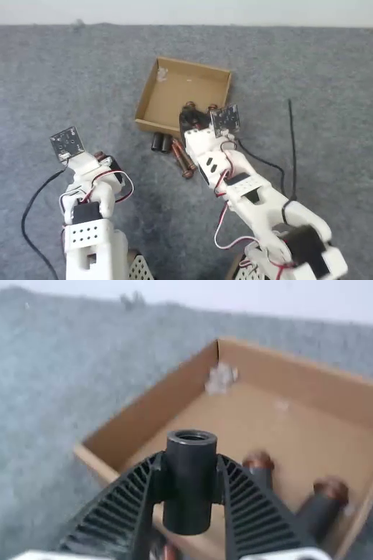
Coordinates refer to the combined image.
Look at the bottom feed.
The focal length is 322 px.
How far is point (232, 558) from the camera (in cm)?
7.7
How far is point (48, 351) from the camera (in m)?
0.392
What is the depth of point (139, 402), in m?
0.237
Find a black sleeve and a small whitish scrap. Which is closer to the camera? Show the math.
Black sleeve: pixel (189, 482), depth ≈ 11.0 cm
Small whitish scrap: pixel (221, 376), depth ≈ 28.4 cm
Depths: 11.0 < 28.4
Closer: black sleeve
